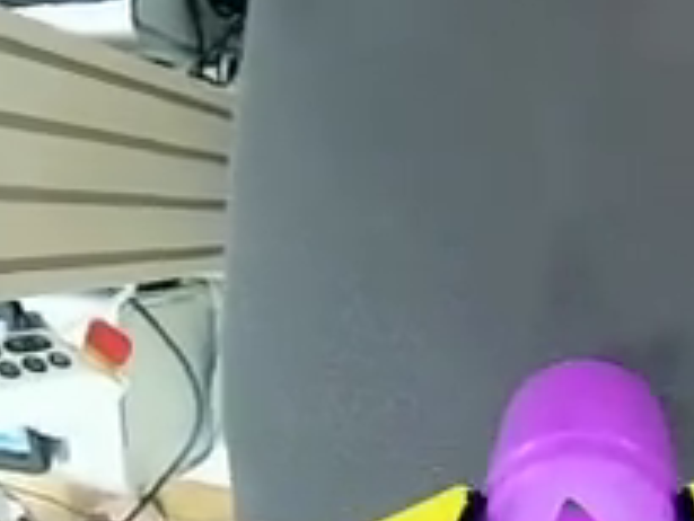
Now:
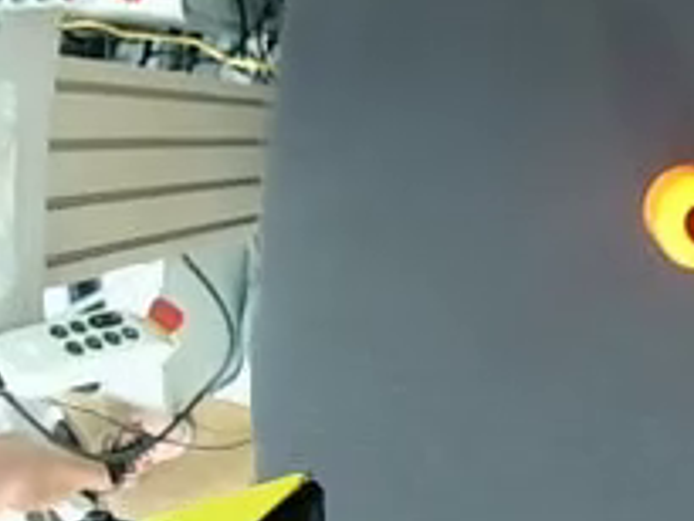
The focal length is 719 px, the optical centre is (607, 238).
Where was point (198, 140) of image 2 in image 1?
[150, 142]
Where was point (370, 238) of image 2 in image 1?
[413, 98]
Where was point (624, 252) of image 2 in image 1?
out of view
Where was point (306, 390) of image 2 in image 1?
[303, 374]
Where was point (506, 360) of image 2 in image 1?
[653, 279]
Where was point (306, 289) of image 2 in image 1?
[302, 196]
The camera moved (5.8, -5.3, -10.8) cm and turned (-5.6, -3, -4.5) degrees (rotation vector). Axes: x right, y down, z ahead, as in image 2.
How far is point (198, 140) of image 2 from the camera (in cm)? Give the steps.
Same point in image 1: (150, 142)
Lens distortion: too large to triangulate
Estimated depth ≈ 57.1 cm
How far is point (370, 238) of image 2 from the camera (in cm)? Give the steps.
Same point in image 1: (413, 98)
Lens distortion: too large to triangulate
Estimated depth ≈ 27.1 cm
